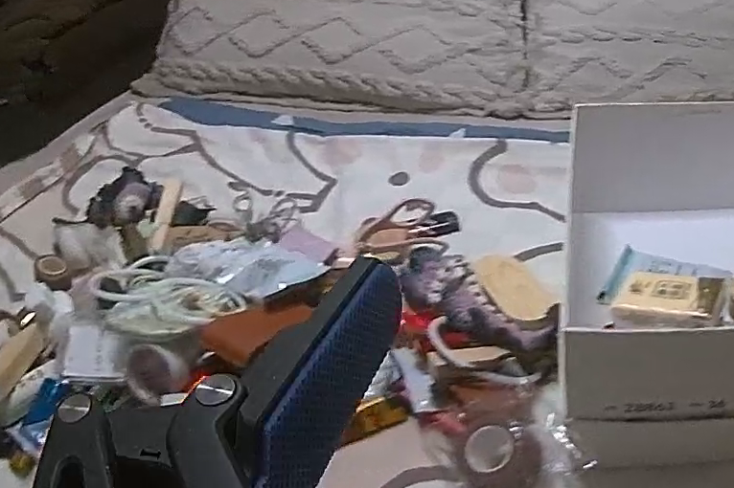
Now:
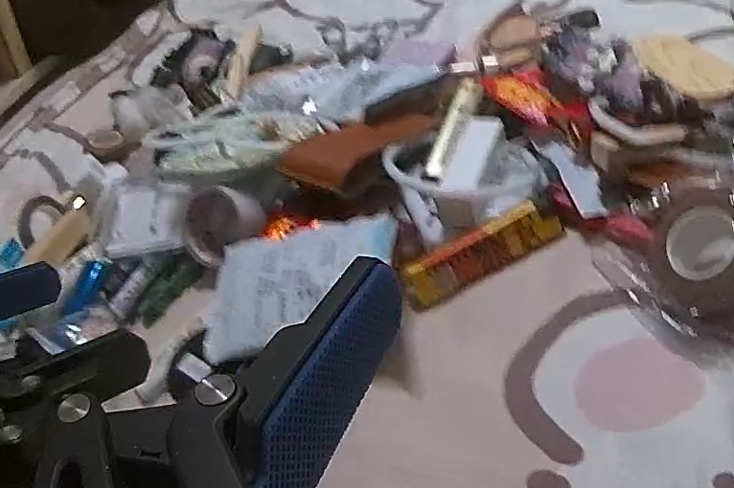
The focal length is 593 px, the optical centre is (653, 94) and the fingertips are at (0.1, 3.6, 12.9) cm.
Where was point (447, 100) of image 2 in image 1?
[327, 293]
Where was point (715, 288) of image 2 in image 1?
[494, 481]
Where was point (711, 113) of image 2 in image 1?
[521, 340]
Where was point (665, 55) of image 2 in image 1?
[499, 276]
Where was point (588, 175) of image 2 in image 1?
[425, 378]
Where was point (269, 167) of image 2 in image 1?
[192, 335]
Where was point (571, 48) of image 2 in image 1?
[425, 265]
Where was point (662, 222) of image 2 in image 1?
[468, 427]
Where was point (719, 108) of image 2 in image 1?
[529, 335]
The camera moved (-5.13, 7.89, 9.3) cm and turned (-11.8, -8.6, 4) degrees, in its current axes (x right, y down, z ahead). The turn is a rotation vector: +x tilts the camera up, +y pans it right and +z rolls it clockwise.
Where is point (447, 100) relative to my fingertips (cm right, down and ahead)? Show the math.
Match in image 1: (327, 293)
Lens distortion: too large to triangulate
Depth ≈ 34.5 cm
Right of the camera ≈ -12.5 cm
Down from the camera ≈ 0.4 cm
From the fingertips = (right, down, depth) - fingertips = (-12.5, 0.4, 34.5) - (0.1, 3.6, 12.9) = (-12.6, -3.2, 21.6) cm
Between the fingers? no
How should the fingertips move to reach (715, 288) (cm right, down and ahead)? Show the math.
Match in image 1: (494, 481)
Lens distortion: too large to triangulate
Depth ≈ 20.4 cm
Right of the camera ≈ 2.2 cm
Down from the camera ≈ 7.0 cm
From the fingertips = (right, down, depth) - fingertips = (2.2, 7.0, 20.4) - (0.1, 3.6, 12.9) = (2.1, 3.4, 7.5) cm
Between the fingers? no
